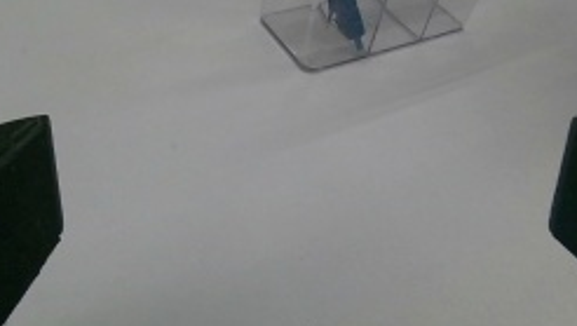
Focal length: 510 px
Estimate the camera's range to pixel (557, 85). Answer in centimetres. Roughly is fine. Number only.
31
How much distance separates the camera from pixel (296, 266) in centimetres? Roughly is fine. Number only.
21
Tell me how far into the scene pixel (99, 1) sits, measured from the camera. Answer in centimetres. Roughly is fine. Number only.
30
Which one is more distant from the lens: pixel (406, 303) or pixel (390, 146)?
pixel (390, 146)
